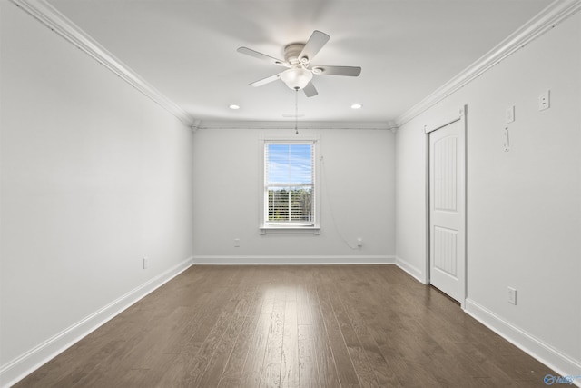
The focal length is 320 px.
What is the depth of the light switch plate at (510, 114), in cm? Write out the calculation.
Opposite edges: (510, 106), (510, 123)
Actual span ≈ 14.2 cm
Span in pixels = 123 − 106 = 17 px
Distance from the camera = focal length × actual span ÷ span in pixels = 320 × 14.2 ÷ 17 = 267.3 cm
